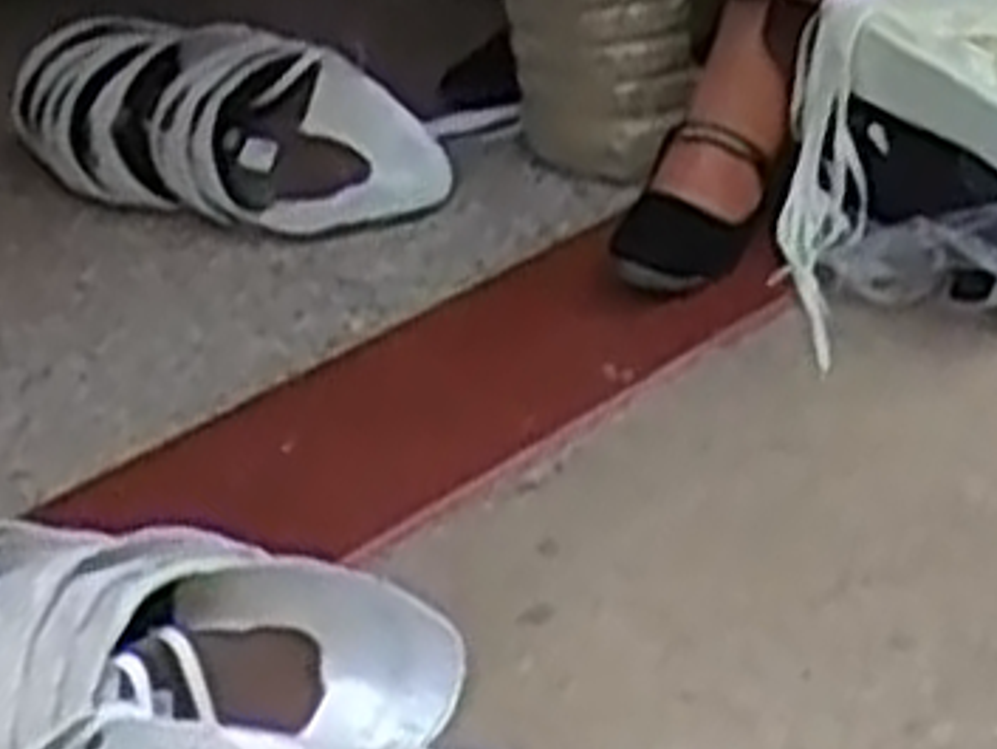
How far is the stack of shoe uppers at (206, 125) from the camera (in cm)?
163.9
